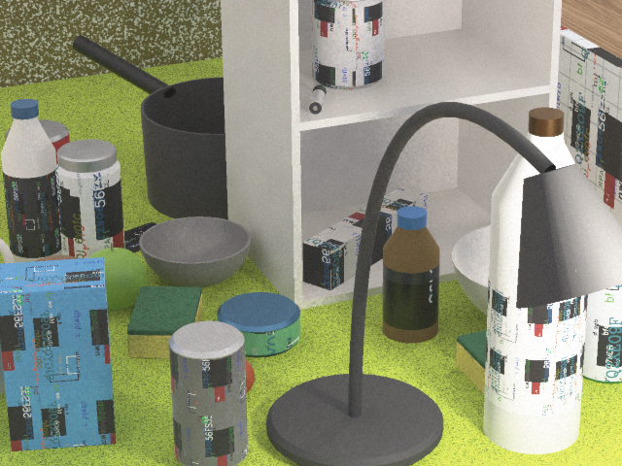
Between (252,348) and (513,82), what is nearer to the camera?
(252,348)

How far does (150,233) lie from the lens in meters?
1.877

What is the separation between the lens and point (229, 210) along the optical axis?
1.957 metres

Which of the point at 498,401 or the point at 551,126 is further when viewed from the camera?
the point at 498,401

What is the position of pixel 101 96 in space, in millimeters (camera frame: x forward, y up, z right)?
(2404, 193, -296)

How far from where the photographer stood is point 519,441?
153.1 centimetres

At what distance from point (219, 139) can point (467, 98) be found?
322 millimetres

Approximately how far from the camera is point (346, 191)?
201.3 centimetres

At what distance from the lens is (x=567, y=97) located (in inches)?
86.83

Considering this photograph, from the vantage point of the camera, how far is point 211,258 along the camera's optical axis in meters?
1.898

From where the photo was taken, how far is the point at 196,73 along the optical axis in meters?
2.490

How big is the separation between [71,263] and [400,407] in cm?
33.0

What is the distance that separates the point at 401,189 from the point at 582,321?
480 millimetres

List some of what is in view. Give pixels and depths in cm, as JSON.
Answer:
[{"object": "battery", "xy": [317, 99], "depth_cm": 173.2}, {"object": "bottle", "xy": [410, 280], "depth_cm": 169.7}]

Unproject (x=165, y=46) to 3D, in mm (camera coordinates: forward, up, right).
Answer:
(2513, 276, -214)

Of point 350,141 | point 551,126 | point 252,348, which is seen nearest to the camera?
point 551,126

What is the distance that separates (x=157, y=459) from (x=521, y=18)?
648mm

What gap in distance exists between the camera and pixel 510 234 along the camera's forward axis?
145.6 centimetres
